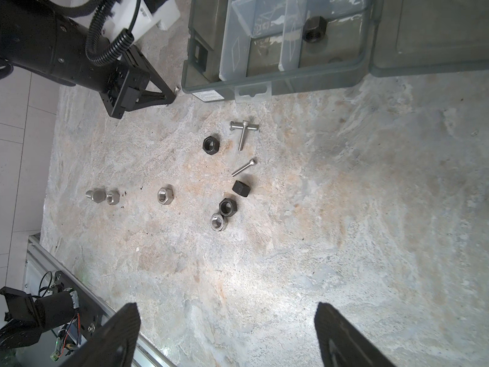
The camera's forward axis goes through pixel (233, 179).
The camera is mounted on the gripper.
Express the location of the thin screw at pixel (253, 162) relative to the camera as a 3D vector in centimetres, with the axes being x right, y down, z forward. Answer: (3.4, -3.9, 25.7)
